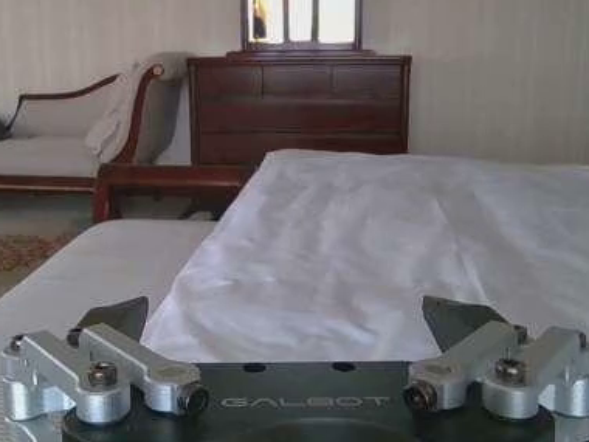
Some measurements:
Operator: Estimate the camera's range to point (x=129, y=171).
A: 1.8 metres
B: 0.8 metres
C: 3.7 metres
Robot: A: 1.8 metres
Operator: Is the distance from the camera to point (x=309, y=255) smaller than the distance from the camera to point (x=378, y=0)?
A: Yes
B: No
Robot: A: Yes
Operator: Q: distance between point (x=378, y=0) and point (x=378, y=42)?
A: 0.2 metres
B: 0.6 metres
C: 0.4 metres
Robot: A: 0.2 metres
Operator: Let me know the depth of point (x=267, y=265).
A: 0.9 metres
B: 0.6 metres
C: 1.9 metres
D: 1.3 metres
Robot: A: 0.9 metres
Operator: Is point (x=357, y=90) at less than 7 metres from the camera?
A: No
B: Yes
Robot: B: Yes
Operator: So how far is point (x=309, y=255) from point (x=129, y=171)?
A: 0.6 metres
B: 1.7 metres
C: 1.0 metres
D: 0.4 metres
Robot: C: 1.0 metres
